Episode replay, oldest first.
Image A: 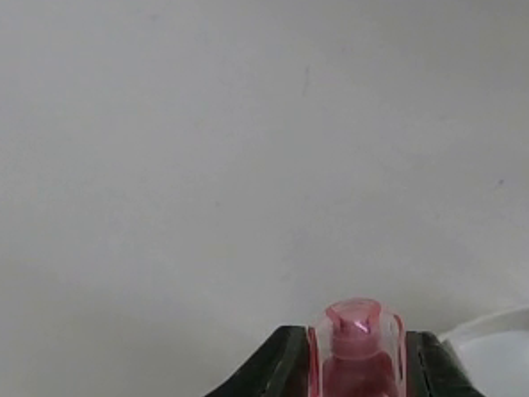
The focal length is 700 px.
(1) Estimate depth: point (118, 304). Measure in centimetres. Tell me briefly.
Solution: Point (118, 304) sits about 31.5 cm away.
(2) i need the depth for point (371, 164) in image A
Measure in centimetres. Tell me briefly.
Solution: 30.9 cm or so.
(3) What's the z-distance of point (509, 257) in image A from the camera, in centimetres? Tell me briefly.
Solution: Point (509, 257) in image A sits about 28.6 cm away.
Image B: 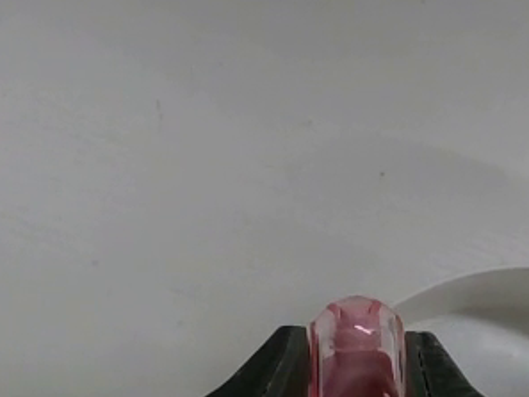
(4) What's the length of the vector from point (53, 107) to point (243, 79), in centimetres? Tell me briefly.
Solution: They're about 8.3 cm apart.
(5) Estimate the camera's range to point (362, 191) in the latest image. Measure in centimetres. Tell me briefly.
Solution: Depth: 29.5 cm.
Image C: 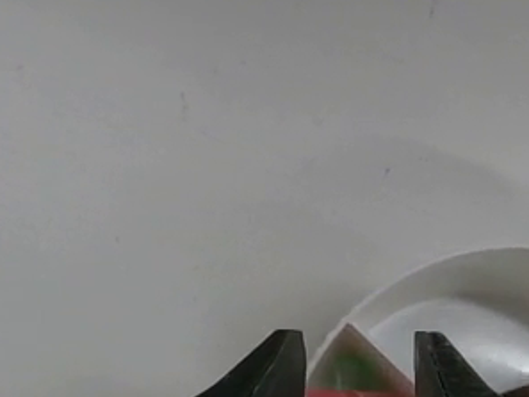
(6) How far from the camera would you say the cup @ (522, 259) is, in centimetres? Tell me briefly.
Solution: The depth is 21.0 cm.
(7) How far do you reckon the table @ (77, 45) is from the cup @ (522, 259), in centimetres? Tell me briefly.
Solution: It's about 24.1 cm.
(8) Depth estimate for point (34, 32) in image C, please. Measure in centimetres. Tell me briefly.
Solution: About 36.2 cm.
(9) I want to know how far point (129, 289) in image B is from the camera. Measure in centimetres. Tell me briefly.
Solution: 29.7 cm from the camera.
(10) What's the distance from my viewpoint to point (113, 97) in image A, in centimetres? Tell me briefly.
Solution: Somewhere near 34.3 cm.
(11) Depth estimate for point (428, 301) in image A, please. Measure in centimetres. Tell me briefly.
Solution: Maybe 28.7 cm.
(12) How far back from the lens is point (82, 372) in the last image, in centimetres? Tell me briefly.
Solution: Estimated at 30.7 cm.
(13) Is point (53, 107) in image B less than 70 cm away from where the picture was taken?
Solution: Yes
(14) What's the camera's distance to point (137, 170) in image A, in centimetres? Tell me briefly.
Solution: Looks like 33.0 cm.
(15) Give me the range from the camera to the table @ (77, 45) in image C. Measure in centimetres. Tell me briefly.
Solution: 35.8 cm from the camera.
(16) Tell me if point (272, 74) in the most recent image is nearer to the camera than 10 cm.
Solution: No
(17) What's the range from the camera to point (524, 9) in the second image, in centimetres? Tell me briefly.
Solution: It's roughly 30.9 cm from the lens.
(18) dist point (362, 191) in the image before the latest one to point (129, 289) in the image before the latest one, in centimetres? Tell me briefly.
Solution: It's about 10.5 cm.
